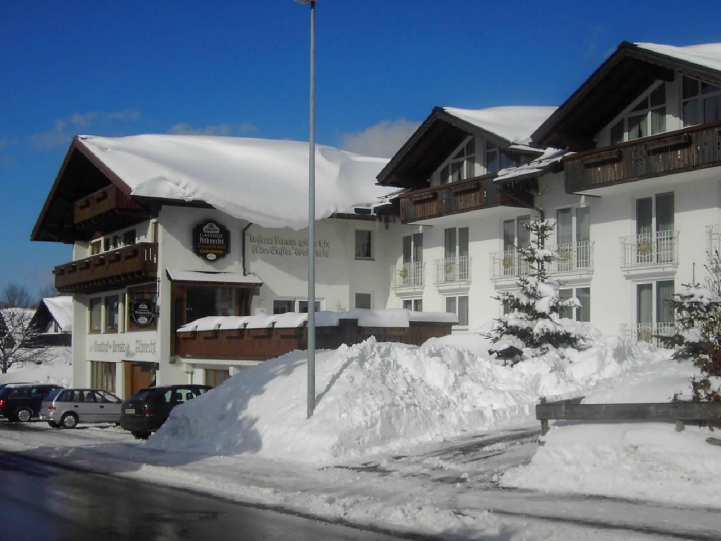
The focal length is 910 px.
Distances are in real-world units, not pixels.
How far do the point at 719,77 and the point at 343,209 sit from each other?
60.7 ft

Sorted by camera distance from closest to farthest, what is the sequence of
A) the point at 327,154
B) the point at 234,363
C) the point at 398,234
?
the point at 234,363
the point at 398,234
the point at 327,154

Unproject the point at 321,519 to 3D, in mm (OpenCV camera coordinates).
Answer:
(-514, 3255, 11893)

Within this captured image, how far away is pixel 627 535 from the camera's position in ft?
32.3

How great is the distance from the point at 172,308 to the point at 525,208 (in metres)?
14.4

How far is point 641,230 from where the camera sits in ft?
91.1

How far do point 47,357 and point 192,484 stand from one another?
67.9m

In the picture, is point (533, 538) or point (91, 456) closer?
point (533, 538)

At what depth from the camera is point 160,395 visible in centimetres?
2544

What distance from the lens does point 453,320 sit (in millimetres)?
31334

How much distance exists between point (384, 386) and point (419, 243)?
1822 centimetres

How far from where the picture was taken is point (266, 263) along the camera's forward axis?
124 ft

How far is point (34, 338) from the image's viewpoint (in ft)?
241

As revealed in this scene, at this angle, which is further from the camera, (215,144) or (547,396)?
(215,144)

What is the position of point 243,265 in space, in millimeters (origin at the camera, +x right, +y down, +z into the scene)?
(-4814, -186, 37261)

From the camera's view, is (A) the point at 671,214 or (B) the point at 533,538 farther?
(A) the point at 671,214

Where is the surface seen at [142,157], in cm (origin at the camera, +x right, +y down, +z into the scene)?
(-946, -488, 3924)

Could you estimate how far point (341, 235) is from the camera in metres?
39.4

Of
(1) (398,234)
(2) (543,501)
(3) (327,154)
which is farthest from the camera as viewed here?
(3) (327,154)

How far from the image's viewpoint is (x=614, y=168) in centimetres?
2649

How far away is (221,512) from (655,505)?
18.8ft

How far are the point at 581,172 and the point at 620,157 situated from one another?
4.57ft

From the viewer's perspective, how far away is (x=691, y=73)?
24131 mm
